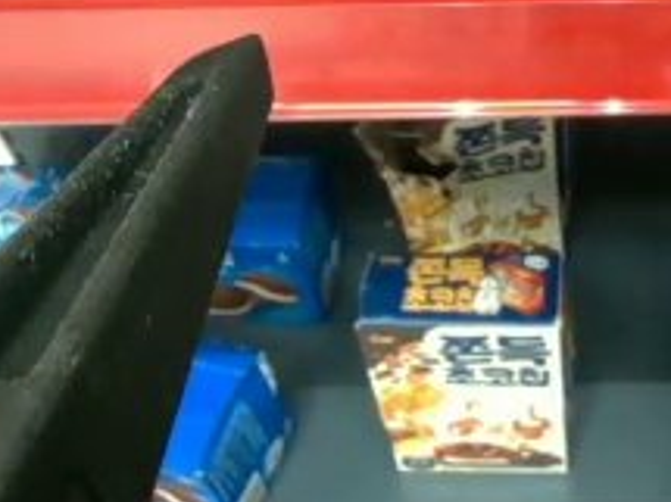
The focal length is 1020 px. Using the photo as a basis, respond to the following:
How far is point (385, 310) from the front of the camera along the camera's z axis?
570 mm

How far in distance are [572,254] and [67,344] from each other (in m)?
0.645

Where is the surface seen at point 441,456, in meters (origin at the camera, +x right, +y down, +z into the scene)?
(0.066, 0.125, 0.639)

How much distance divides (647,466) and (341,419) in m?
0.195

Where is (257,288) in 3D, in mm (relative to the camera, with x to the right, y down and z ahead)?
(-48, 23, 720)

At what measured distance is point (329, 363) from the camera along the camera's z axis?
70.0 centimetres

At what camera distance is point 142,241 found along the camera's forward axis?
0.097 m

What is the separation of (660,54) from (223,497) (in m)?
0.408

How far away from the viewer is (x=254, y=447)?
2.098 feet

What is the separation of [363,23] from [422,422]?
359mm

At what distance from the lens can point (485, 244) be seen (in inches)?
26.80

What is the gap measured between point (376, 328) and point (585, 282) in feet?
0.629

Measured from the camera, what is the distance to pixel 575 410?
2.121ft

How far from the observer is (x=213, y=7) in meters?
0.312

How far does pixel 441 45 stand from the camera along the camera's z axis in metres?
0.301

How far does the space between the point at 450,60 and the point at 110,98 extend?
10.8 centimetres

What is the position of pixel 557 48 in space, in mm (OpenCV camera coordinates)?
(66, -61, 297)

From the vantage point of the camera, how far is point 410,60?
305 mm
